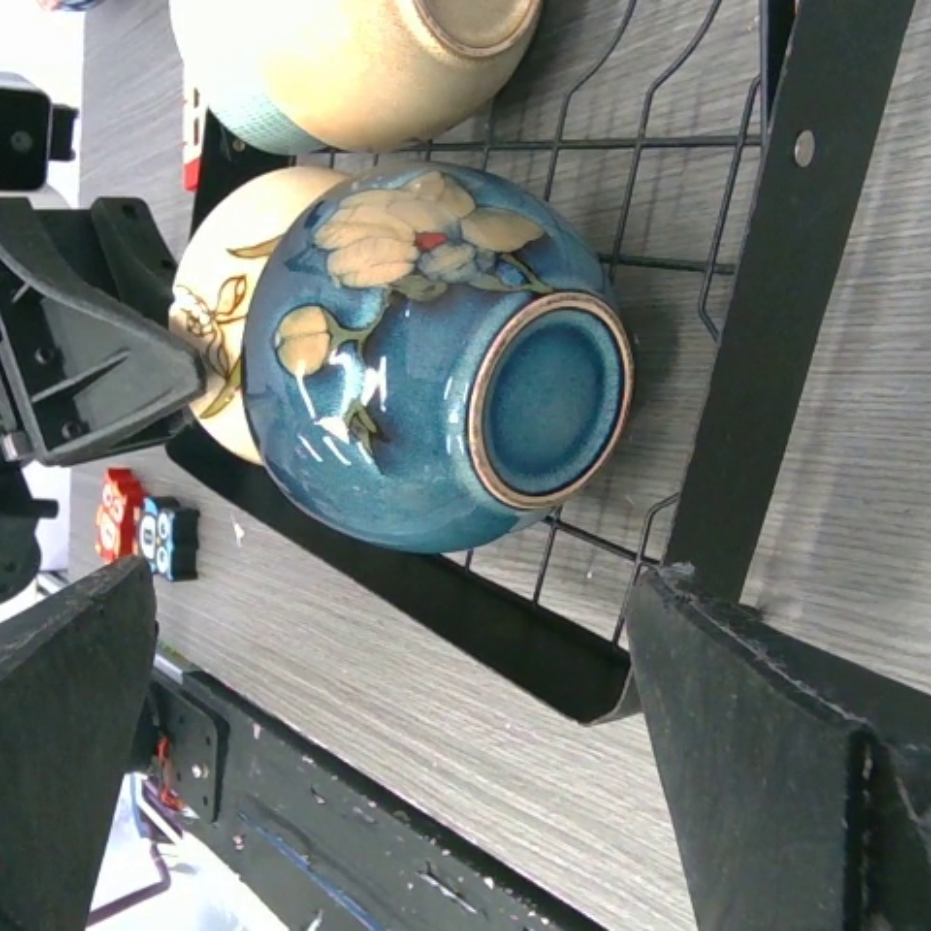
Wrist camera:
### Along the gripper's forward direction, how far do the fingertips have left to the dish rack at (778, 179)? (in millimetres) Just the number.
97

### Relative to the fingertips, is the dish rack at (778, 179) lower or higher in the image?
higher

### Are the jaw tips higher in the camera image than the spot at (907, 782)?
yes

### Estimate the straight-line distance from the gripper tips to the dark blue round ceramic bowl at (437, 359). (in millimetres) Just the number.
78

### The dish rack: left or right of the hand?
right

